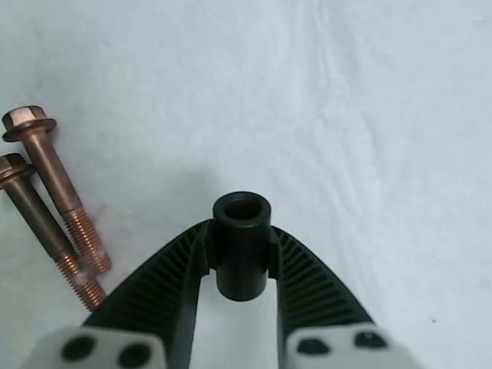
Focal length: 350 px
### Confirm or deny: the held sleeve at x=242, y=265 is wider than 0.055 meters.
no

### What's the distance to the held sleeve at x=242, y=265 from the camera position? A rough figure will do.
About 12 centimeters from the camera.

